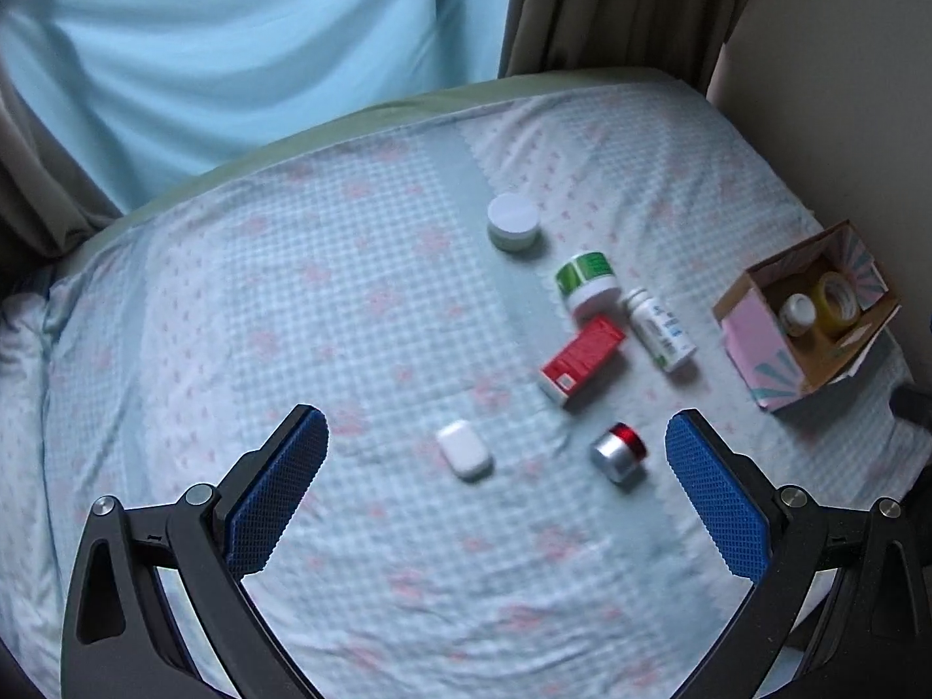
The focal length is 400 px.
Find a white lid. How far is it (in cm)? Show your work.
Pixel: (515, 218)
Opposite edges: (489, 220), (538, 212)
Size in the image = √((538 − 489)² + (220 − 212)²) = 50 px
Physical size ≈ 6.7 cm
Depth = focal length × physical size ÷ size in the image = 400 × 6.7 ÷ 50 = 53.6 cm
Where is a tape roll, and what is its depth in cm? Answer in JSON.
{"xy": [834, 298], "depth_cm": 50.4}
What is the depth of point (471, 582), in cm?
33.2
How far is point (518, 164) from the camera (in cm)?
61.8
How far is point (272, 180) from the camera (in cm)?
58.5
